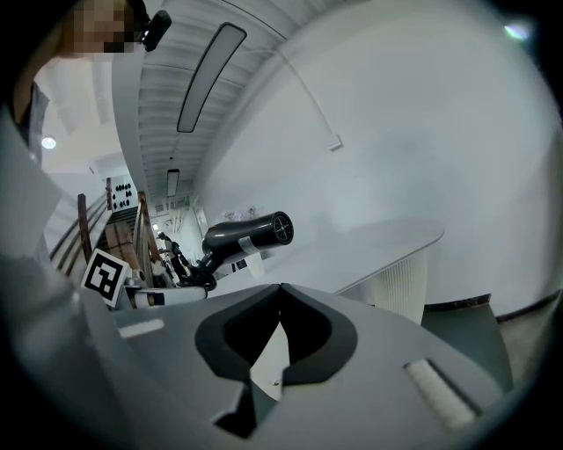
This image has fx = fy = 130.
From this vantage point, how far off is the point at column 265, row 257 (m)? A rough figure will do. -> about 1.55 m
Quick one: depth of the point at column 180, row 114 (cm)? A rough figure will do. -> about 90 cm
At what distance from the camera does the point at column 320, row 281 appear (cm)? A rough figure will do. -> about 40 cm
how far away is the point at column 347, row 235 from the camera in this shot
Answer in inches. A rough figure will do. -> about 29 in
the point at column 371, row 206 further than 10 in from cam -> yes
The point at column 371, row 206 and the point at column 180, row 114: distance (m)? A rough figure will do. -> about 1.83 m
